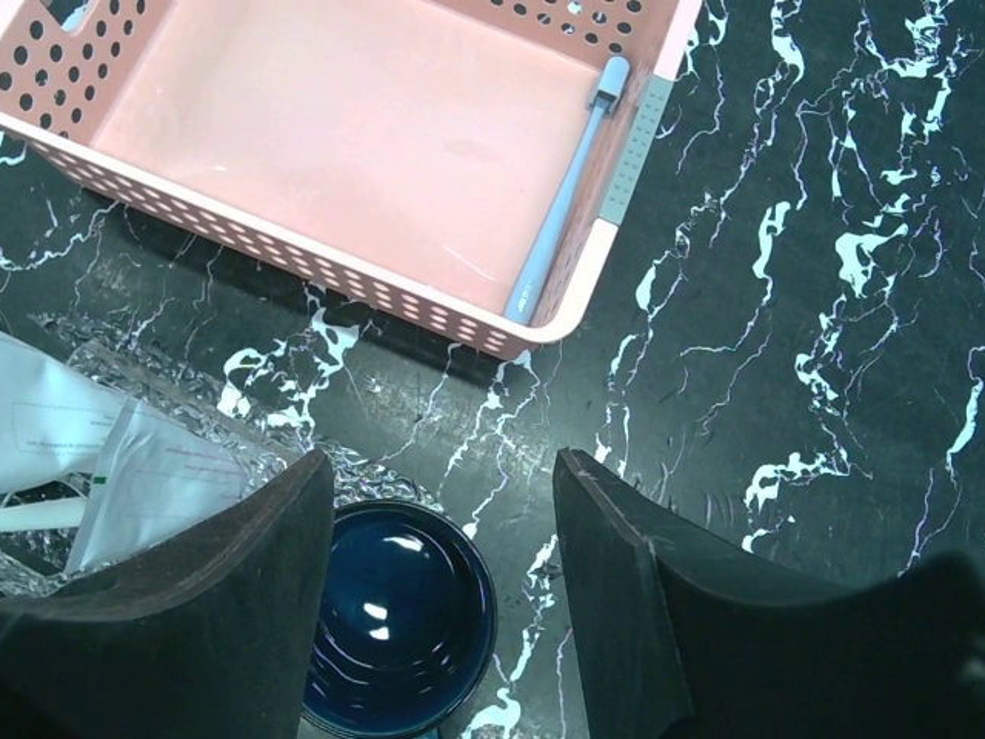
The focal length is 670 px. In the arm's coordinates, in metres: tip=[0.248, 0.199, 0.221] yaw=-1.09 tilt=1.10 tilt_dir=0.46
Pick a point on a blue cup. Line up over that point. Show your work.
Blue cup: pixel (410, 604)
Spot straight below the gripper: (419, 499)
Gap right in the image ≈ -0.004 m
Gap up in the image ≈ -0.052 m
Image right, in the arm's axes = (cos(yaw), sin(yaw)) = (cos(-1.09), sin(-1.09)) = (0.462, -0.887)
Image up, in the arm's axes = (-sin(yaw), cos(yaw)) = (0.887, 0.462)
Move = gap right × image right + gap up × image up = -0.004 × (0.462, -0.887) + (-0.052) × (0.887, 0.462) = (-0.048, -0.020) m
Goal = tip + move = (0.248, 0.199) + (-0.048, -0.020) = (0.200, 0.179) m
Distance to move = √((-0.048)² + (-0.020)²) = 0.052 m
Lined up before the move (within 0.02 m)? 0.052 ≥ 0.02, so no
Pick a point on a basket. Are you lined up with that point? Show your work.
Basket: pixel (345, 134)
Spot straight below the gripper: (419, 499)
Gap right in the image ≈ -0.043 m
Gap up in the image ≈ 0.206 m
Image right, in the arm's axes = (cos(yaw), sin(yaw)) = (cos(-1.09), sin(-1.09)) = (0.462, -0.887)
Image up, in the arm's axes = (-sin(yaw), cos(yaw)) = (0.887, 0.462)
Move = gap right × image right + gap up × image up = -0.043 × (0.462, -0.887) + 0.206 × (0.887, 0.462) = (0.163, 0.133) m
Goal = tip + move = (0.248, 0.199) + (0.163, 0.133) = (0.411, 0.332) m
Distance to move = √(0.163² + 0.133²) = 0.210 m
Lined up (within 0.02 m)? 0.210 ≥ 0.02, so no
